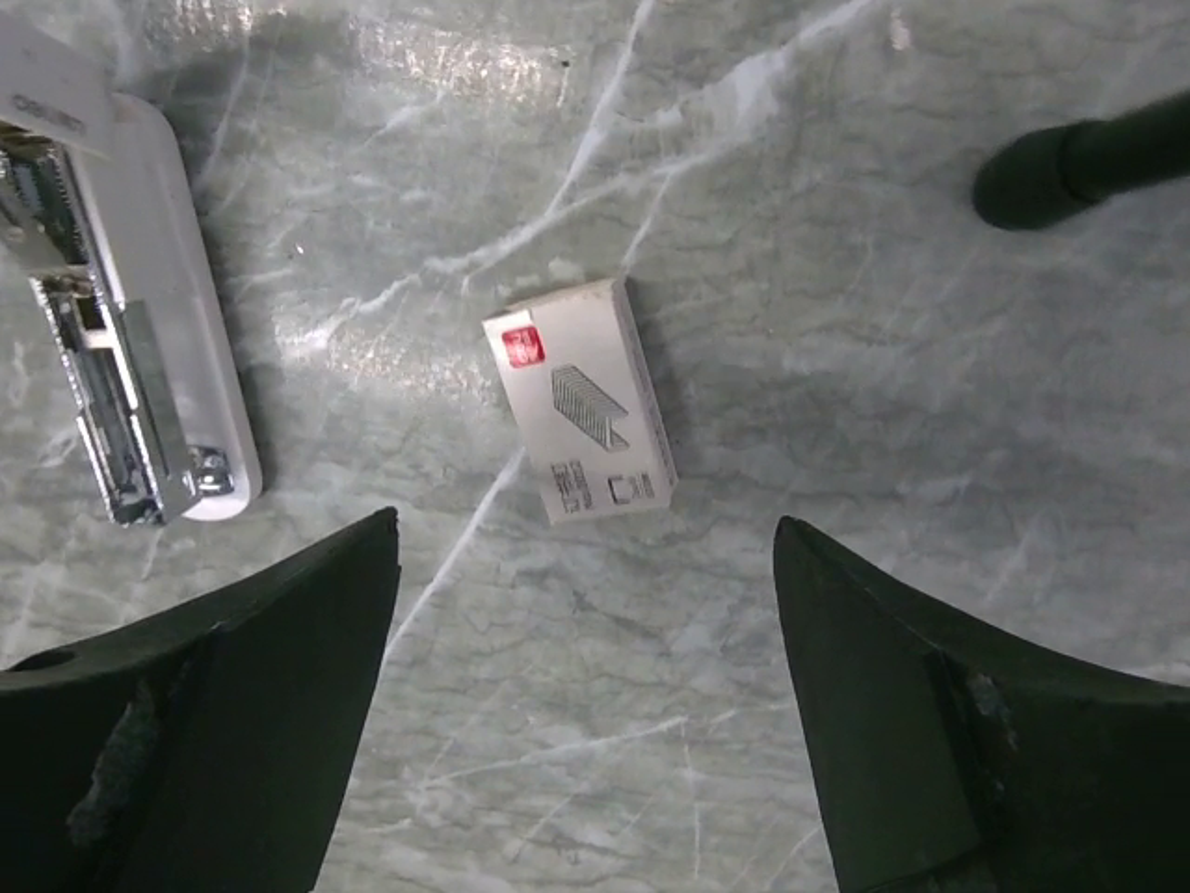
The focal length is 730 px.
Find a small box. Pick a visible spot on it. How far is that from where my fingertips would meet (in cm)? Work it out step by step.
Where the fingertips would meet: pixel (582, 533), depth ≈ 14.9 cm
Small box: pixel (568, 352), depth ≈ 16.2 cm
Ahead = object depth - fingertip depth = 16.2 - 14.9 = 1.3 cm
Right of the fingertips ≈ -0.4 cm
Down from the fingertips ≈ -3.8 cm
Distance = √(ahead² + right² + down²) = √(1.3² + (-0.4)² + (-3.8)²) = 4.0 cm
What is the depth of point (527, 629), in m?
0.212
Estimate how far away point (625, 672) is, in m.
0.214
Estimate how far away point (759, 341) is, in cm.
17.3
